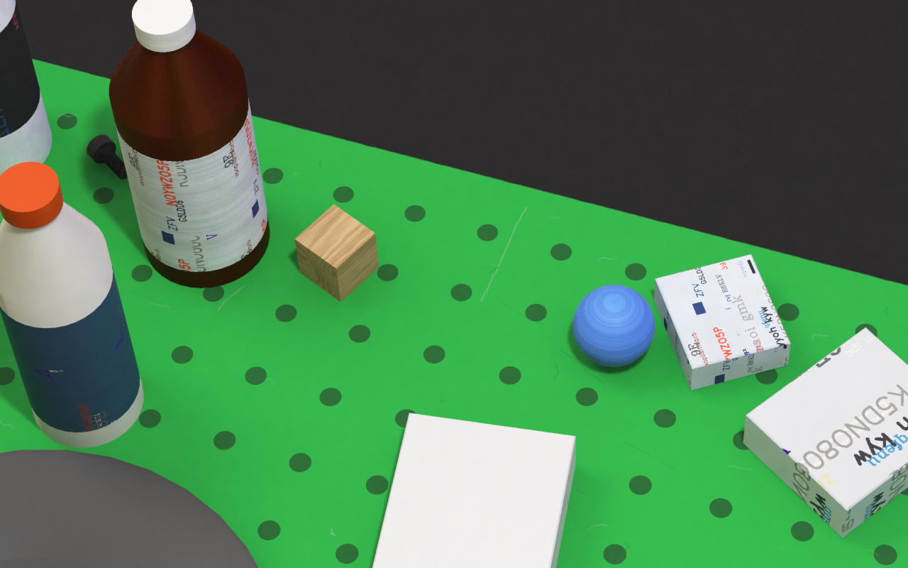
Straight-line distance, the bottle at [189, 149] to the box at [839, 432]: 0.4 meters.
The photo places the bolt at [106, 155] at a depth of 1.4 meters.
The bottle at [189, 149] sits 1.3 meters from the camera.
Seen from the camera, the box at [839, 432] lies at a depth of 1.3 meters.
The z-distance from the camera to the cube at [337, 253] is 1.3 meters.
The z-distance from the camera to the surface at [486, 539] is 1.2 meters.
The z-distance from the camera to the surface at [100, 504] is 1.3 meters.
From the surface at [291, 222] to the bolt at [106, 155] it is 0.1 meters.
